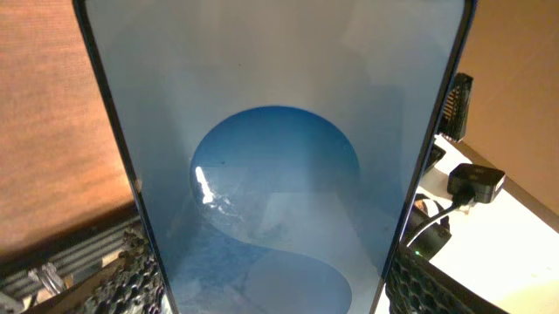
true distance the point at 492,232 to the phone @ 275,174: 37.1 inches
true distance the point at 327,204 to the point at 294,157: 0.7 inches
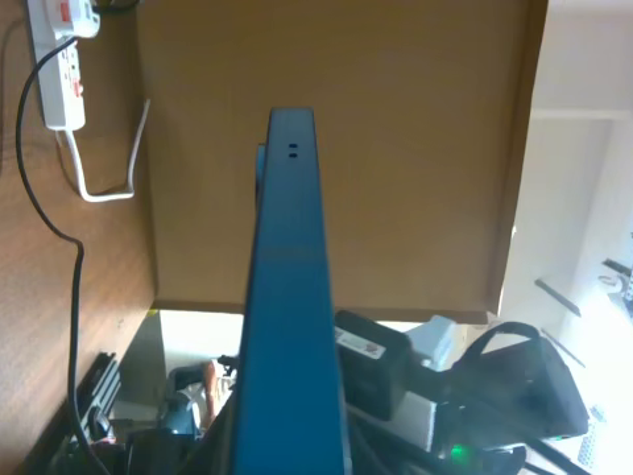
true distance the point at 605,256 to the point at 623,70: 38.6 inches
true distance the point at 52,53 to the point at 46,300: 10.8 inches
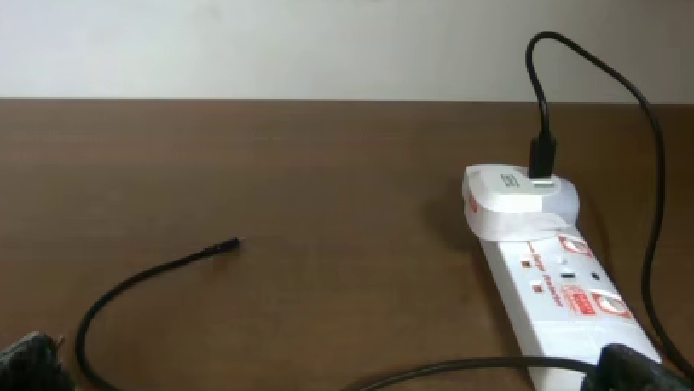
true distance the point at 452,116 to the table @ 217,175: 10.4 inches
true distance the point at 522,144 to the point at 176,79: 14.8 inches
